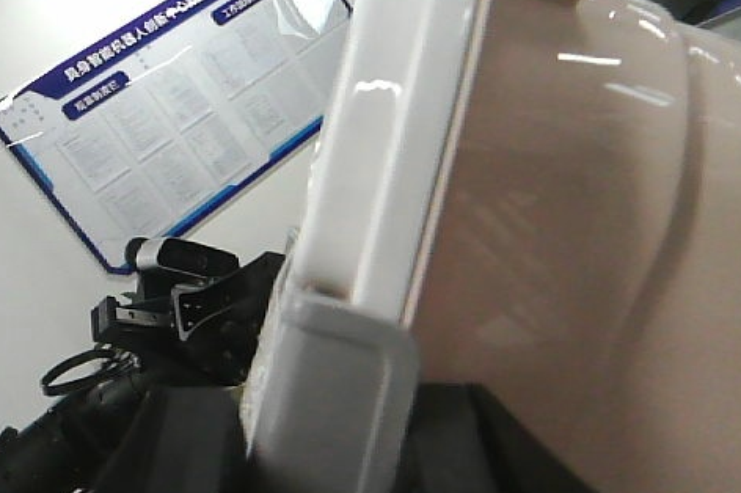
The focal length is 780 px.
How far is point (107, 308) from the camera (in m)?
0.491
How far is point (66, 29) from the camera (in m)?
3.107
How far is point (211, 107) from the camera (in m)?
3.254
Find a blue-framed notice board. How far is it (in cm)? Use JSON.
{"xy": [148, 127], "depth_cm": 315.9}
